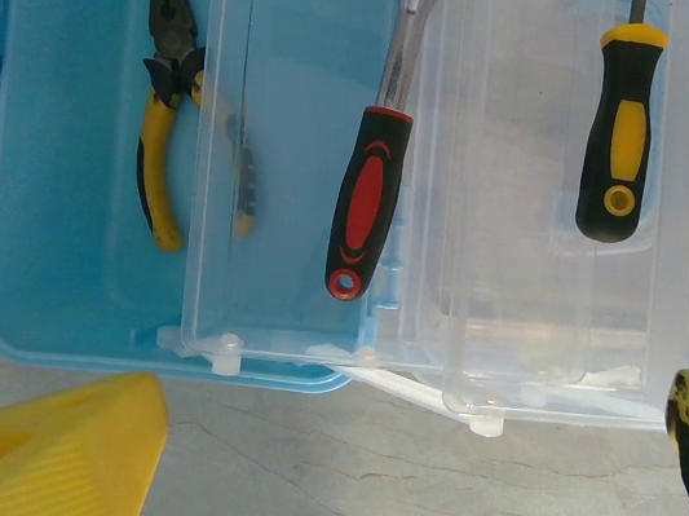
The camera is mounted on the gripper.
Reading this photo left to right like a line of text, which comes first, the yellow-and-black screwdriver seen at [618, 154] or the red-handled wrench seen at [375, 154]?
the red-handled wrench
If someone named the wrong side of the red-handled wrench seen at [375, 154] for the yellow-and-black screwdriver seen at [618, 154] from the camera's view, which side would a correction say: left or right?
right
